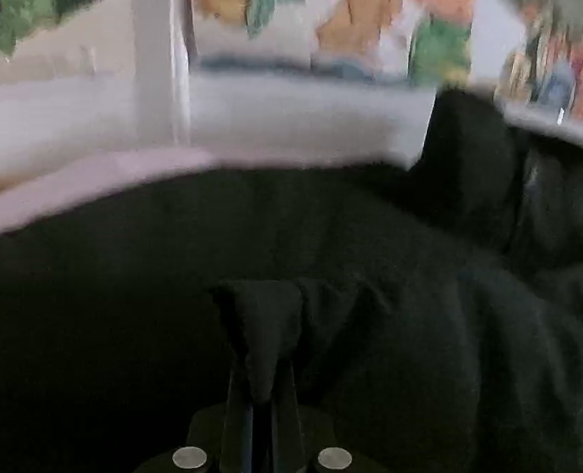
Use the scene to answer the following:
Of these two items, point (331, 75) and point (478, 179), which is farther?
point (331, 75)

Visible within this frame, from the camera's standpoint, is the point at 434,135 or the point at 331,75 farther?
the point at 331,75

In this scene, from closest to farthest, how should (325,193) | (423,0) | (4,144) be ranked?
(325,193), (423,0), (4,144)

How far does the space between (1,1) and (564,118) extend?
0.596 m

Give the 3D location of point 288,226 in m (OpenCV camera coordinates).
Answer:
(-0.001, -0.005, 0.223)

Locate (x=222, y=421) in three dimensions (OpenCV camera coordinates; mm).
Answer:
(-14, 39, 84)

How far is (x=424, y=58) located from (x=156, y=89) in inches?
9.82

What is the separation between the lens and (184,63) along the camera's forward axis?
358mm

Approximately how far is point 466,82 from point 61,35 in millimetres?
390

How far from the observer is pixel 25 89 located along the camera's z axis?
0.362m

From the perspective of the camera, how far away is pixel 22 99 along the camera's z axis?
0.367 metres

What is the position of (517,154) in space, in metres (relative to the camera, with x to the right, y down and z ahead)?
(0.164, -0.060, 0.275)

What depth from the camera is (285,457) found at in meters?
0.072

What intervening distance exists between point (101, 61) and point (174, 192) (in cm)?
22.3

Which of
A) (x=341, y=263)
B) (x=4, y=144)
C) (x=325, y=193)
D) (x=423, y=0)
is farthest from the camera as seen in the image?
(x=4, y=144)

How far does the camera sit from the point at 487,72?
0.364 m

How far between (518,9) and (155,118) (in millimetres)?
371

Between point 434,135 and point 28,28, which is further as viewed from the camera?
point 28,28

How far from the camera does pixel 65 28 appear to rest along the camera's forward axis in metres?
0.334

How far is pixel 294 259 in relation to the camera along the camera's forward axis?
0.667ft

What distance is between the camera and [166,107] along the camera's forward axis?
381 mm

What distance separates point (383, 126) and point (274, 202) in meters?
0.205

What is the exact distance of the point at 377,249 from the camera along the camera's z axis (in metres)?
0.227
